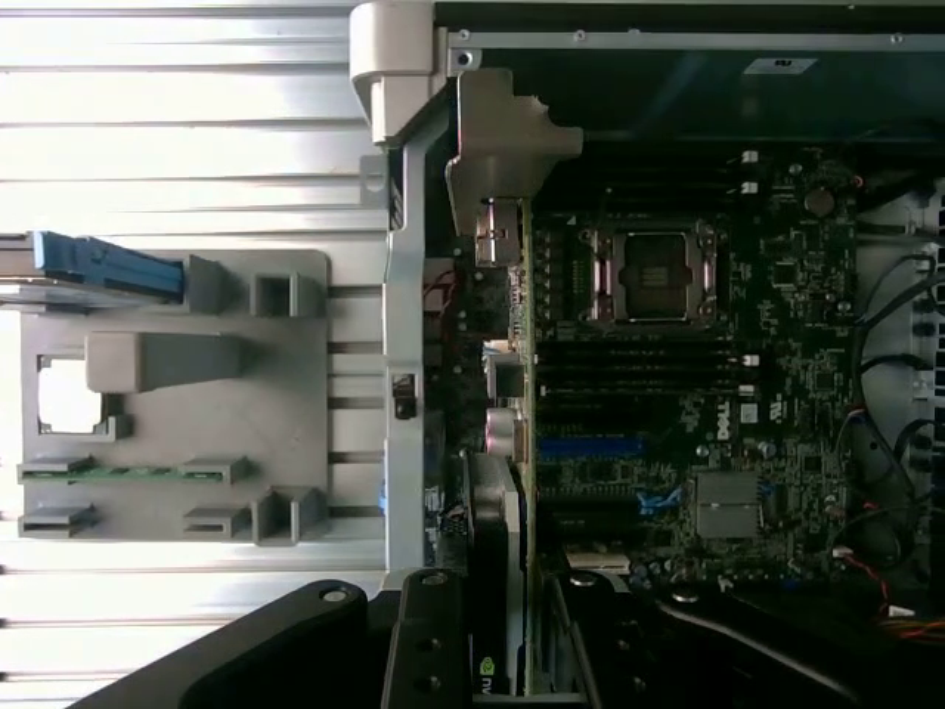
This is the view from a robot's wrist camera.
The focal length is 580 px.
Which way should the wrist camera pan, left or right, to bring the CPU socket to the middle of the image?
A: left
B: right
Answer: B
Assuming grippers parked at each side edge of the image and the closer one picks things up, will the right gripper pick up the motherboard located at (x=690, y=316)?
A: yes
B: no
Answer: A
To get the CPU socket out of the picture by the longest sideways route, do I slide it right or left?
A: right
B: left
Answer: B
